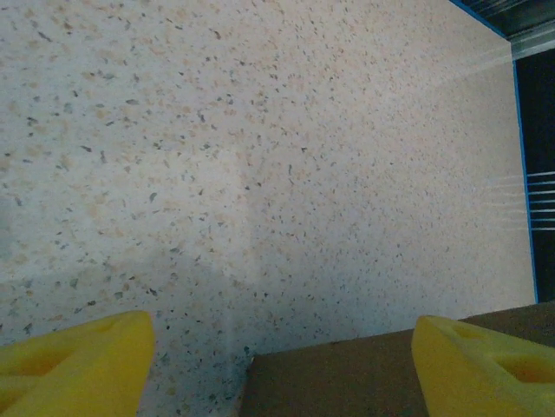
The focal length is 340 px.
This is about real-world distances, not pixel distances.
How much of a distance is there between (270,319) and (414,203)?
0.632 feet

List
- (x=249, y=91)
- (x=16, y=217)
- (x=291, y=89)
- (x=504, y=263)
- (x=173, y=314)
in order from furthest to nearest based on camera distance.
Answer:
(x=504, y=263) → (x=291, y=89) → (x=249, y=91) → (x=173, y=314) → (x=16, y=217)

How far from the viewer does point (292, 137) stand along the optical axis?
206 millimetres

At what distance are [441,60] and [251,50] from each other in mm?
287

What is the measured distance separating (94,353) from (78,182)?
0.08 m

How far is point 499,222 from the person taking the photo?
50.4 cm

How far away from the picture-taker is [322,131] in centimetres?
22.6

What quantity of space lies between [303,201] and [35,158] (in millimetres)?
137

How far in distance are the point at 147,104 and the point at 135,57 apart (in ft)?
0.07

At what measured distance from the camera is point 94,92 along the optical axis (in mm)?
131

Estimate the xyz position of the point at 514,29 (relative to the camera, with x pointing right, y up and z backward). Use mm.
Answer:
(429, 323, -605)

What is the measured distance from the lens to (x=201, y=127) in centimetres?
16.3

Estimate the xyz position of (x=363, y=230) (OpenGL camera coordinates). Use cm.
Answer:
(6.5, -1.7, -25.4)

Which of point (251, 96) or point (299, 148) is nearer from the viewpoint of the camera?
point (251, 96)

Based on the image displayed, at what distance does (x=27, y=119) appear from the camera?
4.57 inches

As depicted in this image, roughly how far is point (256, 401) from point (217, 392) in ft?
0.07

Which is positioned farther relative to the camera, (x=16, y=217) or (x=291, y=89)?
(x=291, y=89)

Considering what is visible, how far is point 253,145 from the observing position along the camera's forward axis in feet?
0.61

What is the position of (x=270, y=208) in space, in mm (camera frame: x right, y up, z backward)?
(-4, 0, -191)

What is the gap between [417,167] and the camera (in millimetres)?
322

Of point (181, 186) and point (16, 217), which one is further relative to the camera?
point (181, 186)

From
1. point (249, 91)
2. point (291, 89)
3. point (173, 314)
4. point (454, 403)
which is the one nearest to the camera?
point (454, 403)

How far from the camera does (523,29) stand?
60.9cm
